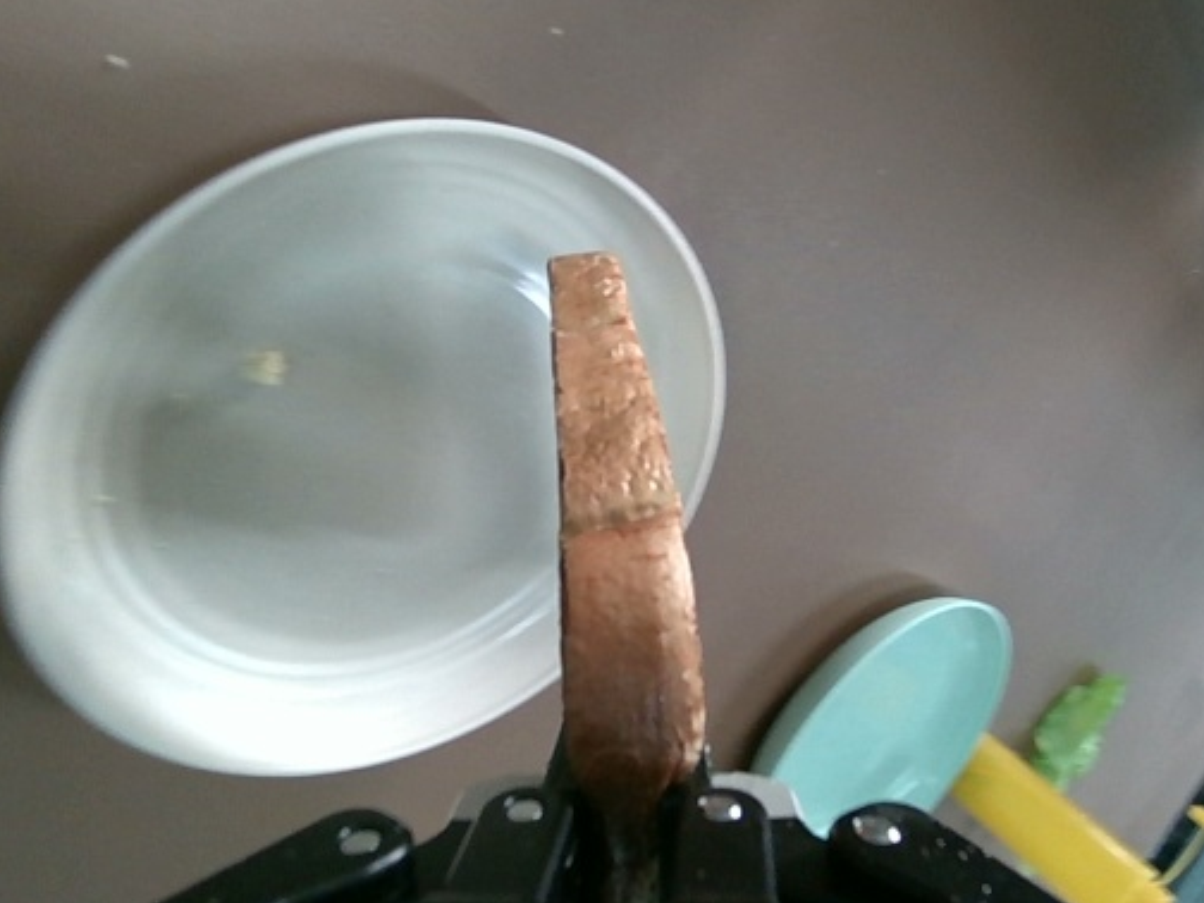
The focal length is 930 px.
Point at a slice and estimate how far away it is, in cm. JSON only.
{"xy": [619, 548], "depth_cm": 12.2}
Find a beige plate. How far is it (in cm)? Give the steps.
Pixel: (211, 596)
Edges: (105, 732), (595, 158)
Span in pixels = sqrt((595 - 105)^2 + (732 - 158)^2) = 755 px
Actual span: about 19.4 cm
Depth = focal length * actual span / span in pixels = 930 * 19.4 / 755 = 23.9 cm
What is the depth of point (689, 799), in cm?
11.9
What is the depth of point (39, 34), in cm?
18.6
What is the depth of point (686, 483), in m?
0.321
